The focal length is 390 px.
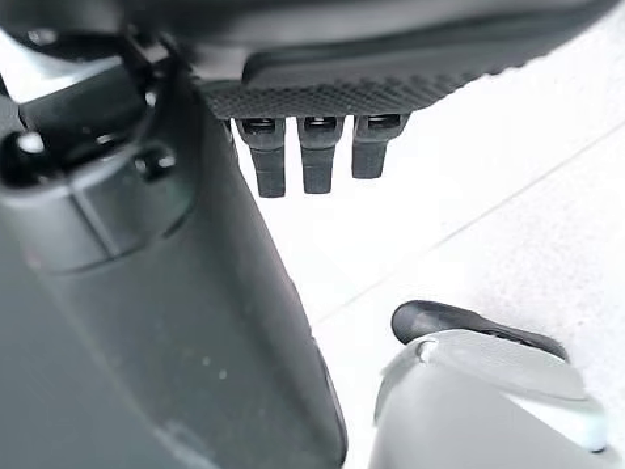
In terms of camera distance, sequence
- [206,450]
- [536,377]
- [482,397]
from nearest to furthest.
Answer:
[206,450] → [482,397] → [536,377]

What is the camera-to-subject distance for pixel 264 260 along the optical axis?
2.72 inches

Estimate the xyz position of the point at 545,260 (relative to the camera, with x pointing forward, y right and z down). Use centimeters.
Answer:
(48.0, 26.0, 2.9)

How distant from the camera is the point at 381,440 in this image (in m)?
0.119

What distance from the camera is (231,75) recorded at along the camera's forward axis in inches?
2.44

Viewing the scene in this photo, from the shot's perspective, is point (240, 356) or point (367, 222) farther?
point (367, 222)

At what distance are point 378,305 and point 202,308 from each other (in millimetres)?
492

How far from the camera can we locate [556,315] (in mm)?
473

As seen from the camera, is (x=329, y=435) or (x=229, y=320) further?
(x=329, y=435)

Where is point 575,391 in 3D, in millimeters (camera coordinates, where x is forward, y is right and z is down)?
(212, 129, 78)

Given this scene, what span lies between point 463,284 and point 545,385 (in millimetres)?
300

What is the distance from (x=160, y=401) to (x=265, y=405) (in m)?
0.019

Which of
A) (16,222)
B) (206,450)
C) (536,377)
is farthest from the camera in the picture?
(536,377)

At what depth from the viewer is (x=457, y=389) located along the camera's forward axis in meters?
0.155

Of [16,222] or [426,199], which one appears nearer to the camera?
[16,222]

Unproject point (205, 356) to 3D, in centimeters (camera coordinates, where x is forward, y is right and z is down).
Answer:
(6.3, -1.7, 2.0)

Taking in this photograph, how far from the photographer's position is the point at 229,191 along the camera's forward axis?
6.0 cm

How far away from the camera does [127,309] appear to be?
0.055 metres

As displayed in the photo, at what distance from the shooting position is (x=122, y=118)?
0.049 meters

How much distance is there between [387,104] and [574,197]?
482mm

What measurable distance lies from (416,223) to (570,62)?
0.810 feet

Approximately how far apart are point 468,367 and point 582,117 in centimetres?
40.9

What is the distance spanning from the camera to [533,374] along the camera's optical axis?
0.702ft
